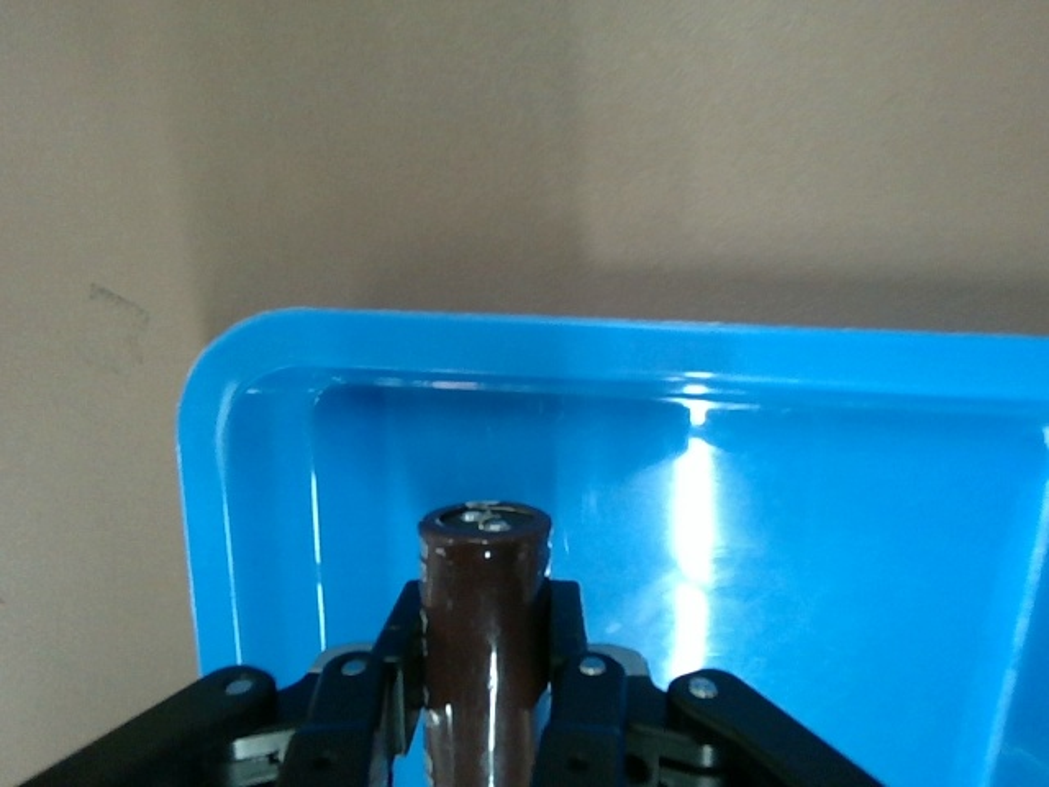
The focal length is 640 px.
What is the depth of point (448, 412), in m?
0.186
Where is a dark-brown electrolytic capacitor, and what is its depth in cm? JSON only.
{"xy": [484, 632], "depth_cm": 12.9}
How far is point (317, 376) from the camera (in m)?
0.161
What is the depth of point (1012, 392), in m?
0.141
